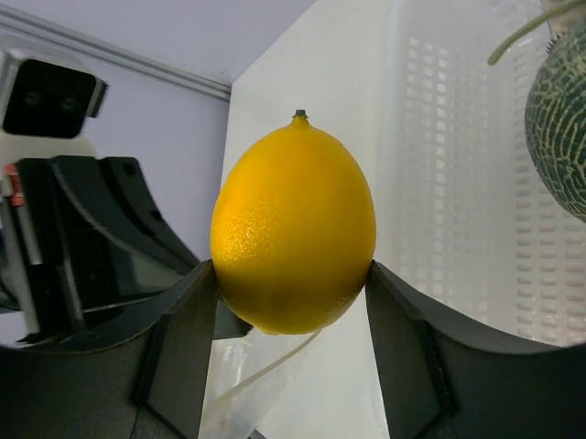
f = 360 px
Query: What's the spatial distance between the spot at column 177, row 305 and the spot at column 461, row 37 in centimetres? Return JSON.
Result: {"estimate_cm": 30.9}
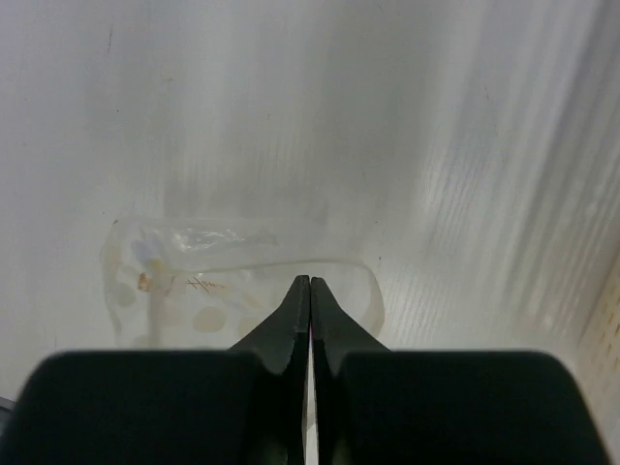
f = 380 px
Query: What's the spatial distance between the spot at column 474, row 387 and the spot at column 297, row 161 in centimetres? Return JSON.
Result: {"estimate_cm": 20.8}
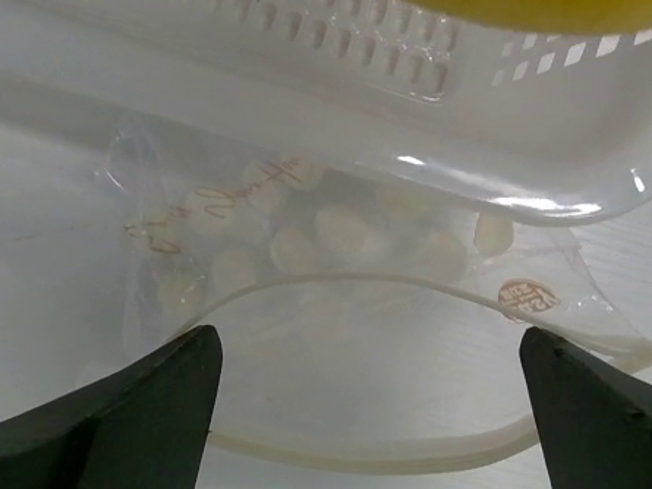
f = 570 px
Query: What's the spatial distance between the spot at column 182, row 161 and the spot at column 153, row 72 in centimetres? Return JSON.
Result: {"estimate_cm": 10.4}
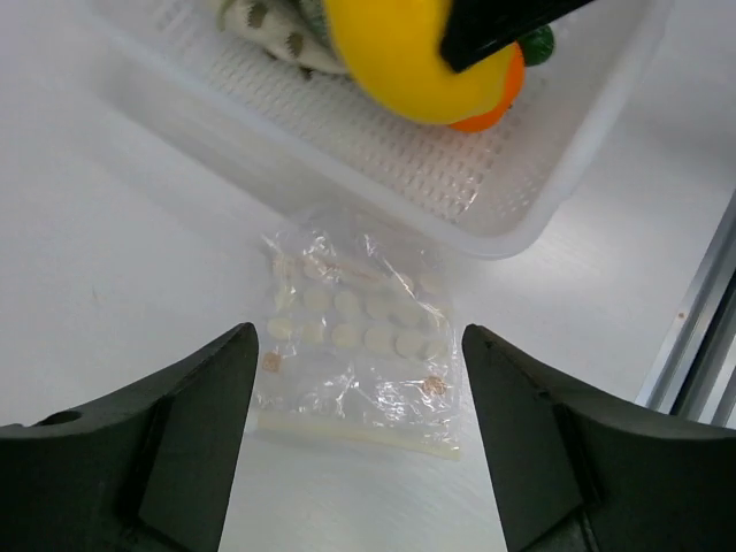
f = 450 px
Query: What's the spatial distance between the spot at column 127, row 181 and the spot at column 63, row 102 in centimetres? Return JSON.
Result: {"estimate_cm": 10.0}
